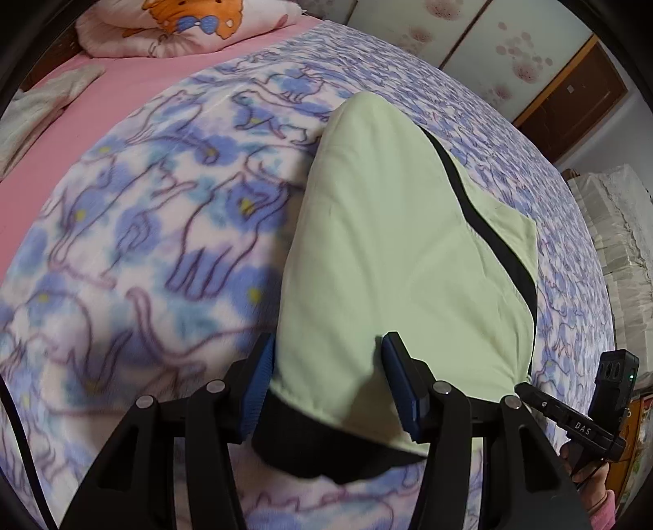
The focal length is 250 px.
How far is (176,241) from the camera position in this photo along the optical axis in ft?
0.469

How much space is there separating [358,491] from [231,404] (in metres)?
0.113

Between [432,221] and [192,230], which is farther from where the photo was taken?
[432,221]

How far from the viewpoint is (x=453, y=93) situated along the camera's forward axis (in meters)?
0.536

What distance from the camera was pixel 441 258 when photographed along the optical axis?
0.590 ft

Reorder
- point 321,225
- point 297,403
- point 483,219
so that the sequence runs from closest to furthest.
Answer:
point 297,403 < point 321,225 < point 483,219

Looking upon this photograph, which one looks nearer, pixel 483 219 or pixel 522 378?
pixel 522 378

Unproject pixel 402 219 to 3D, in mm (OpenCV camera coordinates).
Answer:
(54, -40, 167)

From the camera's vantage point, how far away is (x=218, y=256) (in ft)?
0.489

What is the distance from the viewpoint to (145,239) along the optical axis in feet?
0.445

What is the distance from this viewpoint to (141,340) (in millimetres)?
114

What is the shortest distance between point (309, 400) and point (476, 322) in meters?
0.148

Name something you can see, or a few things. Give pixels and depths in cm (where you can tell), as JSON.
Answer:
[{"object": "blue cat-print blanket", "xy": [163, 228], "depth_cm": 14.3}, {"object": "pink sheet", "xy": [102, 94]}, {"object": "rolled pink bear-print quilt", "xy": [191, 24]}, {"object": "light green garment", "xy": [388, 253], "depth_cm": 15.0}]

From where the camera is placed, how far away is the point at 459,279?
182 millimetres

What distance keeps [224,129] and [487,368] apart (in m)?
0.310

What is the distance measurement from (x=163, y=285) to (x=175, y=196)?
0.225ft

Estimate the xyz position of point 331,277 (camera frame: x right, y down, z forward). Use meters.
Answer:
(0.003, 0.000, 0.119)

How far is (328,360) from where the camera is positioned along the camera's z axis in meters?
0.108
